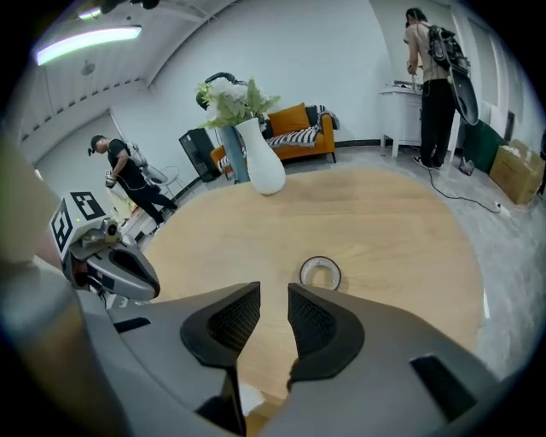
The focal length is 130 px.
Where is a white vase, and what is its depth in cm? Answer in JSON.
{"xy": [266, 171], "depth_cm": 32.1}
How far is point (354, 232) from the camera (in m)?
0.202
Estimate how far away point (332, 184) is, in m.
0.315
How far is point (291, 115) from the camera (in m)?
1.416
